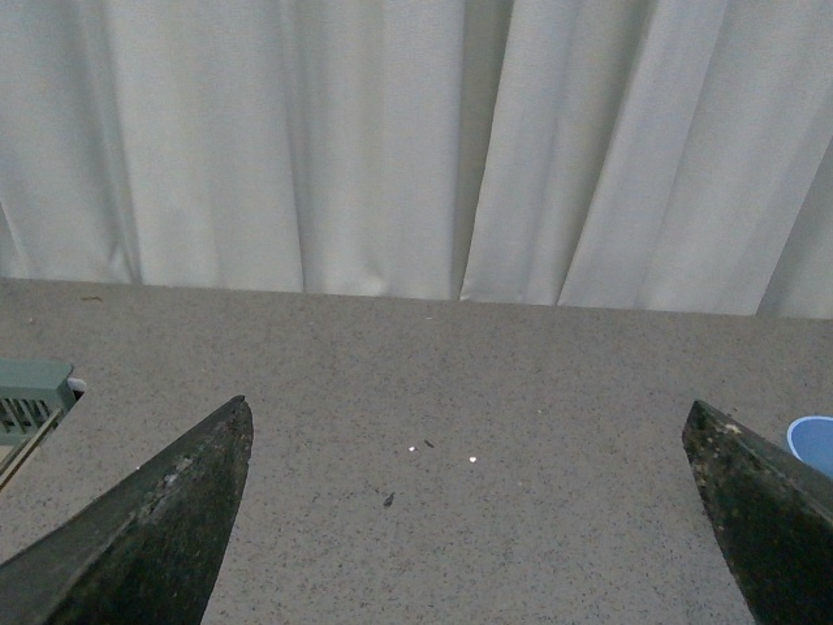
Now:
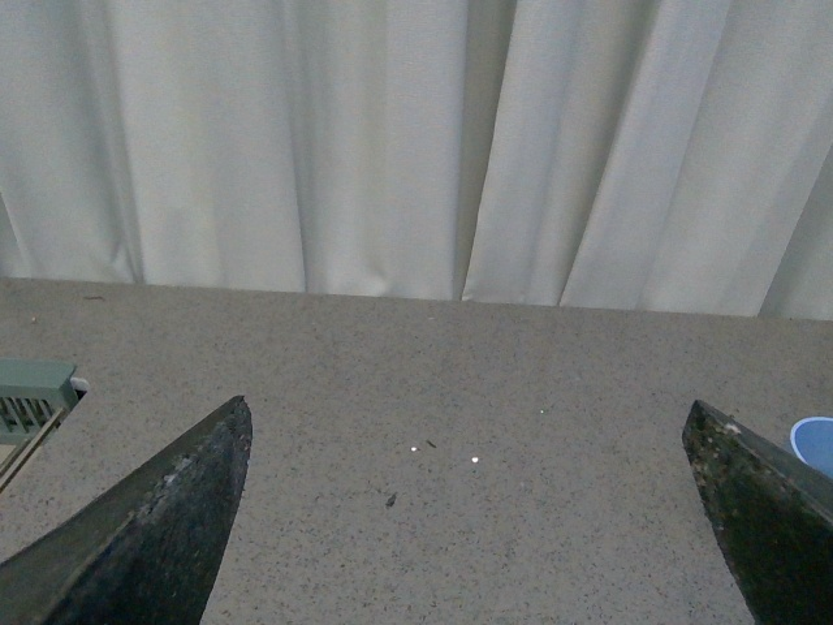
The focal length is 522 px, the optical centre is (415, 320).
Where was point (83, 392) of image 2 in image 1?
[81, 393]
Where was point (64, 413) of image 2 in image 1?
[61, 414]
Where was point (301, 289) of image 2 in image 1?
[299, 289]
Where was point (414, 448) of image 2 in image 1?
[412, 448]
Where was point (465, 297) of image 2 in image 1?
[463, 297]
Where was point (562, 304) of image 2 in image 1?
[560, 303]
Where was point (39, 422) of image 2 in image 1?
[37, 423]
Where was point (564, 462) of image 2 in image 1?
[562, 462]
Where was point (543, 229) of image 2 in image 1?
[541, 229]
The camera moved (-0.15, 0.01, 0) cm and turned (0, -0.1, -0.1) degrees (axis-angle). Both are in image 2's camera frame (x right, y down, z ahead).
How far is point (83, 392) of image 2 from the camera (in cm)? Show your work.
Match in image 1: (81, 393)
Lens distortion: small
With the camera's turn undone = (81, 393) rotated by (0, 0.1, 0.1) degrees = (82, 392)
Parallax in x = 82 - 83 = -1 px, too small to triangulate
Depth by eye ≈ 50.8 cm
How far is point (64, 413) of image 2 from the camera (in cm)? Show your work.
Match in image 1: (61, 414)
Lens distortion: small
With the camera's turn undone = (61, 414) rotated by (0, 0.1, 0.1) degrees = (62, 413)
Parallax in x = 62 - 64 = -2 px, too small to triangulate
Depth by eye ≈ 48.7 cm
